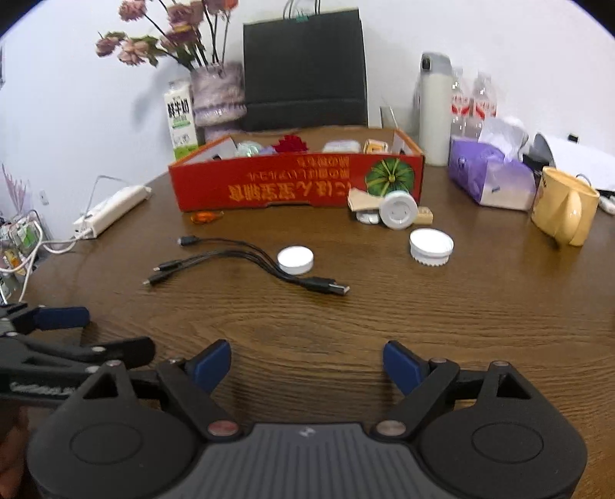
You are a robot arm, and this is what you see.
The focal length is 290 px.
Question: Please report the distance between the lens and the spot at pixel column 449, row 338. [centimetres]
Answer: 18 centimetres

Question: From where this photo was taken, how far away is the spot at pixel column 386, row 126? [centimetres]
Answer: 54 centimetres

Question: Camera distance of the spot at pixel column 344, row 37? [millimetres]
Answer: 406 millimetres

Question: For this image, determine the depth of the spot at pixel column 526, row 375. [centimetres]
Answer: 14 centimetres

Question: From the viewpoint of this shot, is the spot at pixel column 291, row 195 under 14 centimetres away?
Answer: No

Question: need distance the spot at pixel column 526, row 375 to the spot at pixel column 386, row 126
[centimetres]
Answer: 55 centimetres

